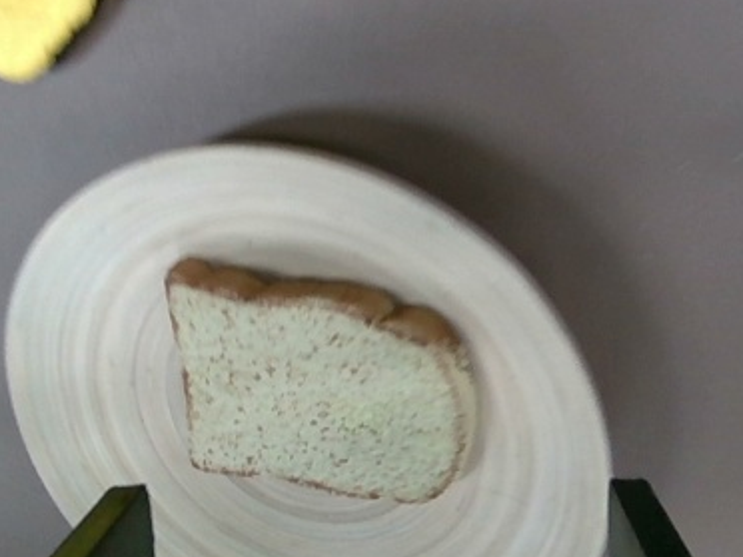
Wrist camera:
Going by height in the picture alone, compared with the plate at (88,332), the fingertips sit lower.
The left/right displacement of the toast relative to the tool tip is 40 millimetres left.
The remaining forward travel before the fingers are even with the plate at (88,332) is 206 millimetres.
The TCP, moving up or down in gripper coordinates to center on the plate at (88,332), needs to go 21 millimetres down.
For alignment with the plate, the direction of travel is left.
